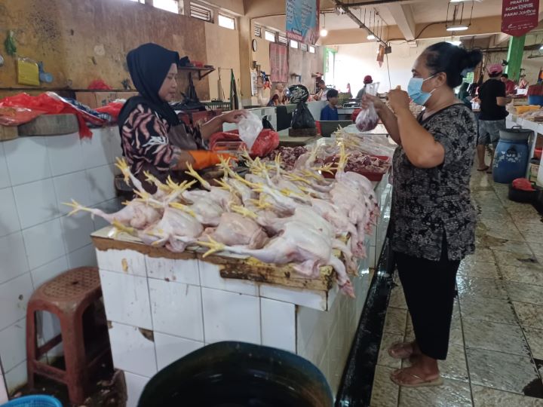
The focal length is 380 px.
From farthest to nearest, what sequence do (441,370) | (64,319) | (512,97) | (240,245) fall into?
(512,97) → (441,370) → (64,319) → (240,245)

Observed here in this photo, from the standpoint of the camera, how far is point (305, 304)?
127cm

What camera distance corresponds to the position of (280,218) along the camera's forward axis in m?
1.43

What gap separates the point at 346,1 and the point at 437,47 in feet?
32.2

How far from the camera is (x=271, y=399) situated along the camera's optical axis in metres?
1.06

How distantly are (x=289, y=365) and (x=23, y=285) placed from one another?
190cm

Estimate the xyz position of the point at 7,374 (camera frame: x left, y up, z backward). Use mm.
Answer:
(1529, -988, -2193)

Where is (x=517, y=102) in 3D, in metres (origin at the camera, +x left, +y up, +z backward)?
(-6.22, 2.56, -9.58)

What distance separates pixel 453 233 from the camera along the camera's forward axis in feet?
6.30

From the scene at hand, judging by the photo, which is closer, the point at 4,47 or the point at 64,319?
the point at 64,319

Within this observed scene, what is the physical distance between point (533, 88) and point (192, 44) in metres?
8.09

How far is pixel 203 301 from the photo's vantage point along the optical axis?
1.47 metres

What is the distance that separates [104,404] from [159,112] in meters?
1.72

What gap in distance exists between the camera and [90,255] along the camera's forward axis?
105 inches

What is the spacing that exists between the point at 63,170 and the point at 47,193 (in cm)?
18

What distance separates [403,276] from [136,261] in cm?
149

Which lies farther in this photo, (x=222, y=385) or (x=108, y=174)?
(x=108, y=174)

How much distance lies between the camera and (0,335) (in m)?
2.12

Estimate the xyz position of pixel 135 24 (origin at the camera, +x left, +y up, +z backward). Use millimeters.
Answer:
(2214, 2913, -6168)

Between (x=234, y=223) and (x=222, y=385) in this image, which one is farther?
(x=234, y=223)

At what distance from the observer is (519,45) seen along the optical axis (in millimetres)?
12859

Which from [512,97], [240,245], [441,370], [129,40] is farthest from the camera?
[512,97]

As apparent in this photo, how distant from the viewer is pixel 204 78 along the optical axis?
8227 millimetres
